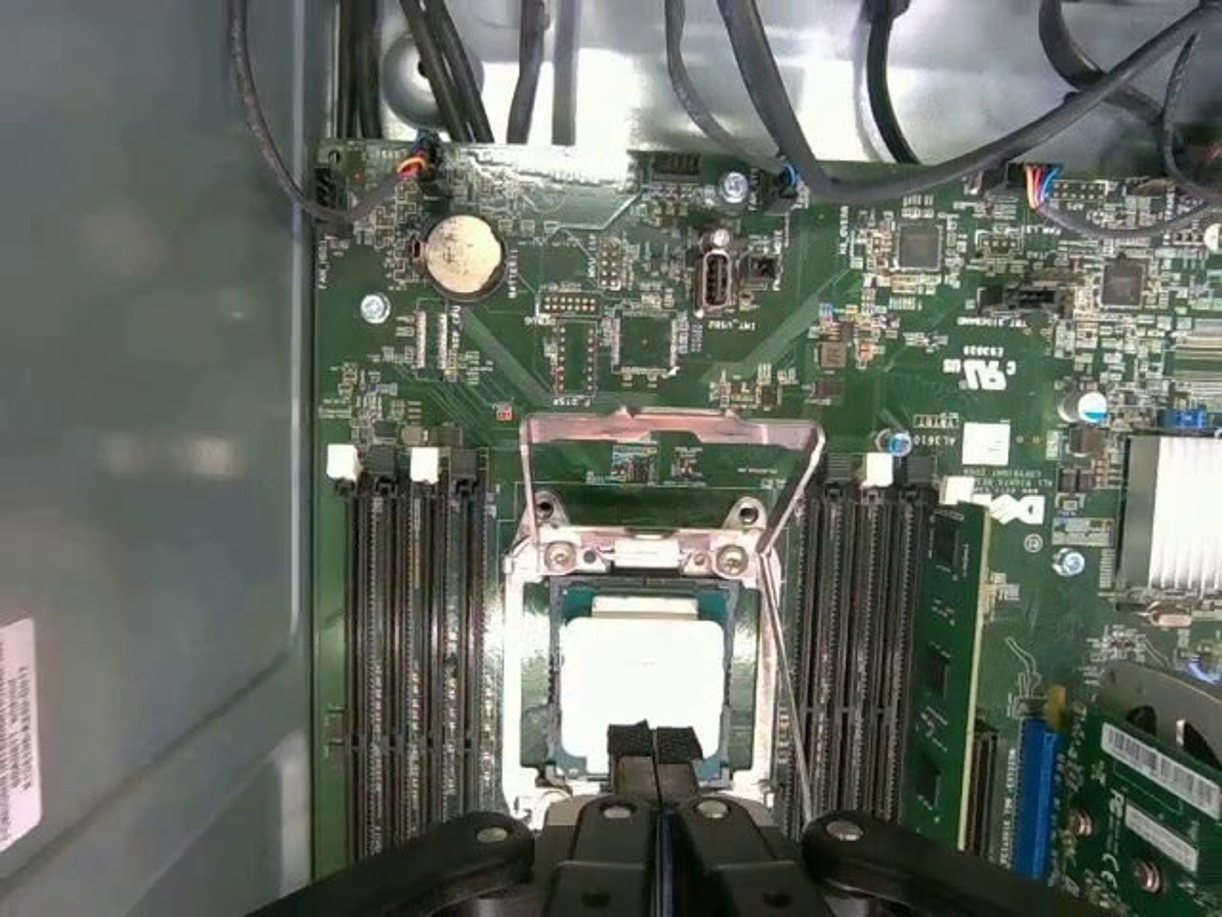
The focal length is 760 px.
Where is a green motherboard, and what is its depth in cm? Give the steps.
Location: (982, 358)
Opposite edges: (315, 509), (1123, 515)
Span in the image = √((1123 - 315)² + (515 - 509)²) = 808 px
Actual span ≈ 22.8 cm
Distance = focal length · actual span / span in the image = 760 · 22.8 / 808 = 21.4 cm
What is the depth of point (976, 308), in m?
0.209
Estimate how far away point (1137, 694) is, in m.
0.183
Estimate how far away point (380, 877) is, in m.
0.092
